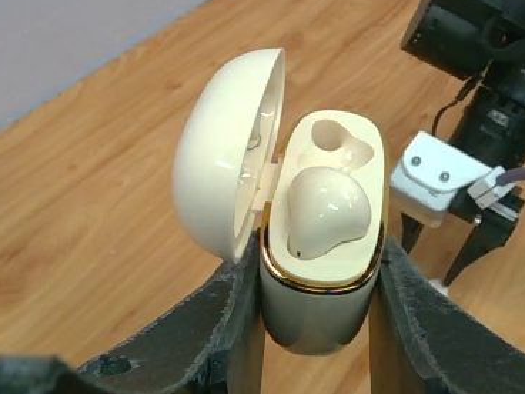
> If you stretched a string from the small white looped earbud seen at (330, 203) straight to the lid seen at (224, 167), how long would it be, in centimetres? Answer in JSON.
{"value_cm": 1.9}
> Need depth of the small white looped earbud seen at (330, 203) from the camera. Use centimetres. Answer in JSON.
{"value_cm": 10.6}
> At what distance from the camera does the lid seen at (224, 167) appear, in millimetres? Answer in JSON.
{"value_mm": 100}
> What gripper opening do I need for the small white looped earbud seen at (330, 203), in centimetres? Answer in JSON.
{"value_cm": 1.5}
